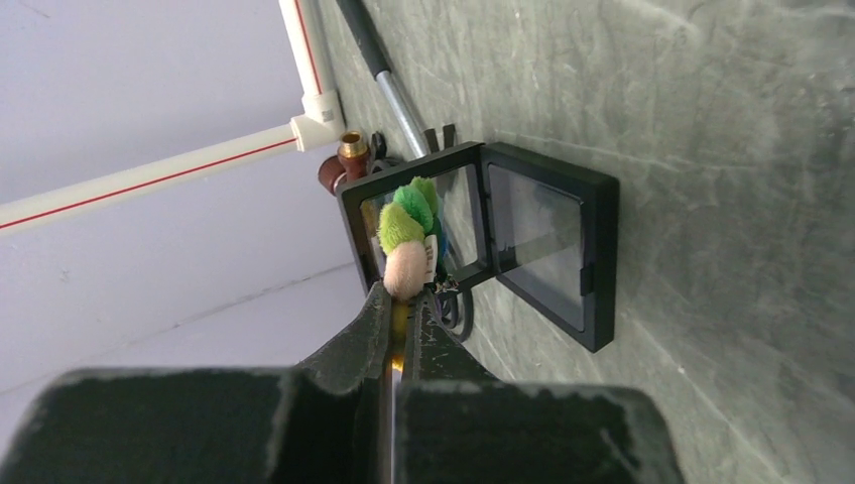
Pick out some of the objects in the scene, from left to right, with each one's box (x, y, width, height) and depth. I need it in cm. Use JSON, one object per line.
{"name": "white plastic pipe", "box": [0, 0, 345, 237], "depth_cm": 41.0}
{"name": "black display frame", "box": [337, 142, 282, 210], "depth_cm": 13.6}
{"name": "metal rod", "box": [376, 71, 54, 87], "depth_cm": 25.9}

